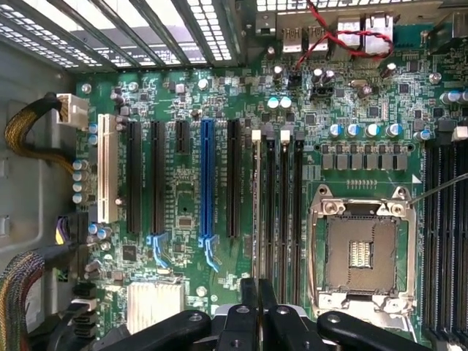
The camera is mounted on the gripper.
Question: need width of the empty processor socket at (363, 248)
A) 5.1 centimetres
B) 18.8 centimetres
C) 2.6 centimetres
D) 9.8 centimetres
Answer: A)

